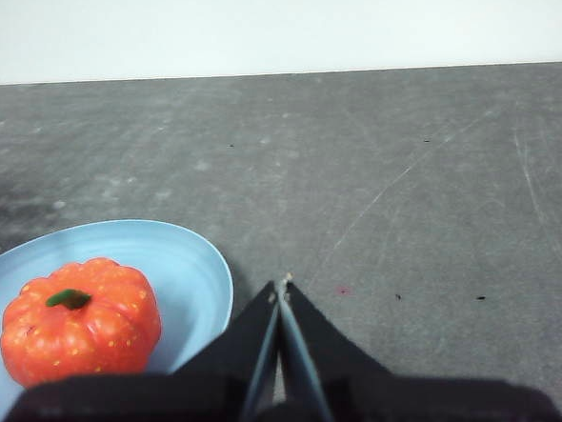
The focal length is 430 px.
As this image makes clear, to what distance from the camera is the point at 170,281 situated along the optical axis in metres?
0.315

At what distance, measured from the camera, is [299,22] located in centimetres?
69.5

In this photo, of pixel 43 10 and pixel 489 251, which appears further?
pixel 43 10

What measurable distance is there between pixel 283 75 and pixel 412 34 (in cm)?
21.7

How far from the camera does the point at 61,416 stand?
51 mm

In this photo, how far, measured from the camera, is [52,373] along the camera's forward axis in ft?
0.658

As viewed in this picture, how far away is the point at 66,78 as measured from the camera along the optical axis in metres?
0.795

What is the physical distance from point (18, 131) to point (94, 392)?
0.654 m

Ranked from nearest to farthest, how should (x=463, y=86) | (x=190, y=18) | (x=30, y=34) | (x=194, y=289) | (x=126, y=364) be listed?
(x=126, y=364)
(x=194, y=289)
(x=463, y=86)
(x=190, y=18)
(x=30, y=34)

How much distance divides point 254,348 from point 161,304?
22.8 centimetres

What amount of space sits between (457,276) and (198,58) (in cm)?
60.6

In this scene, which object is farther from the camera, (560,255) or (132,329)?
(560,255)

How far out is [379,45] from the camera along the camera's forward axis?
0.701 metres

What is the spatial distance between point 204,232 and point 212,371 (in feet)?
0.966

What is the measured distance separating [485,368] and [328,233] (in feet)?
0.495

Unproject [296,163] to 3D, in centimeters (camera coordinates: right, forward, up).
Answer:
(1.7, 46.0, 5.1)

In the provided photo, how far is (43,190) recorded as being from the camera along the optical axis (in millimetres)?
449

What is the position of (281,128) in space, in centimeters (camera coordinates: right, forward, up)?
(0.1, 54.4, 10.5)

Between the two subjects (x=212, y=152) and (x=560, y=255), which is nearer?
(x=560, y=255)

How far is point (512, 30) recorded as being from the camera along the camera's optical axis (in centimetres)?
66.6

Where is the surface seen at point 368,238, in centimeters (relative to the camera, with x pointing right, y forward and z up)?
(7.0, 34.3, -2.2)

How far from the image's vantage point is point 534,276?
0.295 meters

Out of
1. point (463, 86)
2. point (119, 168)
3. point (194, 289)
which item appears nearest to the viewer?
point (194, 289)
